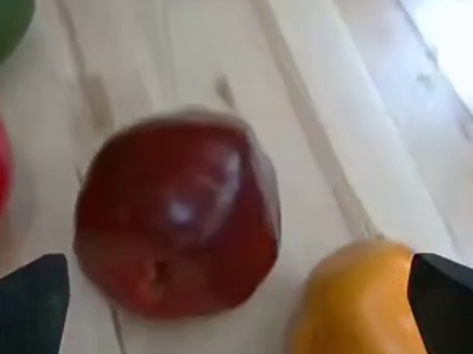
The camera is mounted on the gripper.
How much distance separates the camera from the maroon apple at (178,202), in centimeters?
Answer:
Approximately 16.3 cm
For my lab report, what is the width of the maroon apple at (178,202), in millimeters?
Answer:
Approximately 72 mm
